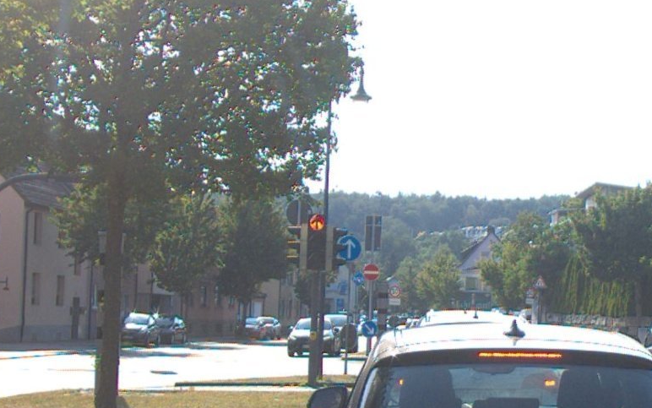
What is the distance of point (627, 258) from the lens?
200 feet

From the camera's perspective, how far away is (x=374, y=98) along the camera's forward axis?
30.8 meters

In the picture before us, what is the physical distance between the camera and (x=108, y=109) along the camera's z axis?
16.8 meters

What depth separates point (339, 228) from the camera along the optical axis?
2908 centimetres

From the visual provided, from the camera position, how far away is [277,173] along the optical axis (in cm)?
1752

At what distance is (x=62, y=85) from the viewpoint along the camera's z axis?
16.0m

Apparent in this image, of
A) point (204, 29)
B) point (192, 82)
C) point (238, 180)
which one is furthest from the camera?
point (238, 180)

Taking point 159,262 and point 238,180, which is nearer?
point 238,180

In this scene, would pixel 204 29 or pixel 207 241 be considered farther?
pixel 207 241

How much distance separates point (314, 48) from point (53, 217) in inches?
2009

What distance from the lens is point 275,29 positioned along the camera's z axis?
16.7 meters

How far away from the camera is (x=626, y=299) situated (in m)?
64.9

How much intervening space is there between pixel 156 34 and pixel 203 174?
1746mm

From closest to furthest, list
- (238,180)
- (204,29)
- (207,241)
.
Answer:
(204,29) → (238,180) → (207,241)

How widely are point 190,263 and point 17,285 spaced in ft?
53.5

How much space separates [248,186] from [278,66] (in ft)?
4.82

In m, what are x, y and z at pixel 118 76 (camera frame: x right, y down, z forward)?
(-2.47, -1.45, 16.88)

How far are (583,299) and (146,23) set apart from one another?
199 feet

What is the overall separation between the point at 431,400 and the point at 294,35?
37.0 feet

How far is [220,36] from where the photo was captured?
50.1 ft

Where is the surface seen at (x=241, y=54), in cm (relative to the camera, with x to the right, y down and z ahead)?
(-96, -164, 1613)

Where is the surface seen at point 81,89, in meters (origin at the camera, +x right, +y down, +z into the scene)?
(-2.78, -1.24, 16.13)

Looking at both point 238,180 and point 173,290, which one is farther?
point 173,290
